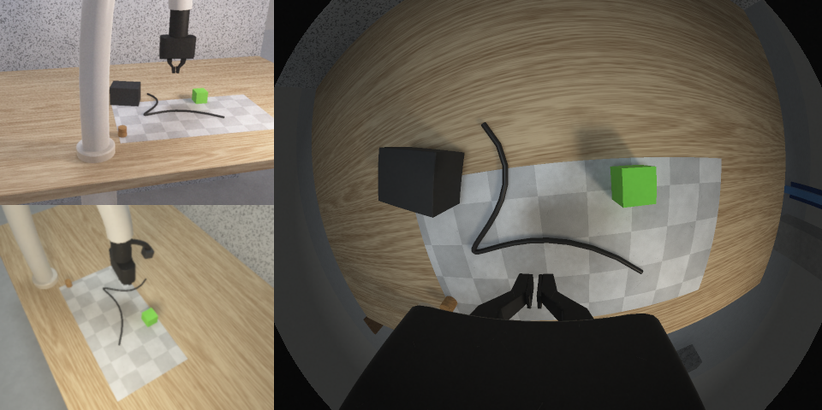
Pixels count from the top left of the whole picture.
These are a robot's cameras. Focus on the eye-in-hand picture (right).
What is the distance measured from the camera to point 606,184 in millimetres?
200

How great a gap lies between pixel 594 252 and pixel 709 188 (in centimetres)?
19.3

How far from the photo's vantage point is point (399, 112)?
0.600 feet

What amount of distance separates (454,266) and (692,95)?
41.4 cm

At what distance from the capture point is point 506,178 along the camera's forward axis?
0.197 meters

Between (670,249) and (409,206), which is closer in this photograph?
(409,206)

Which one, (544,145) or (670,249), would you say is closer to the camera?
(544,145)

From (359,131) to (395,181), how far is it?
0.682ft

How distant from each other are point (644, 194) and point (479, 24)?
0.978 ft

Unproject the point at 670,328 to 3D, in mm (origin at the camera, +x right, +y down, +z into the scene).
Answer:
(253, 257, 265)

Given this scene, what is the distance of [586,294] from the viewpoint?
0.239 m

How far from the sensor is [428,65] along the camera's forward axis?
16.6 centimetres

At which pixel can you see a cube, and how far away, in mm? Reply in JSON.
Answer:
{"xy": [633, 185], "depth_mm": 162}

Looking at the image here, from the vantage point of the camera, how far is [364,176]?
0.682ft

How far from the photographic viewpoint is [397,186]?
14.8 centimetres

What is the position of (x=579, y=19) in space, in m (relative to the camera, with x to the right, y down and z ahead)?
(0.041, -0.236, 0.148)

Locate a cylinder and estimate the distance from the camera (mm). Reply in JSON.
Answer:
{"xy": [449, 304], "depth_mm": 236}

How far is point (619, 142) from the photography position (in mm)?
189

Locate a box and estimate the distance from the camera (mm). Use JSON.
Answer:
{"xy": [419, 178], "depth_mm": 145}
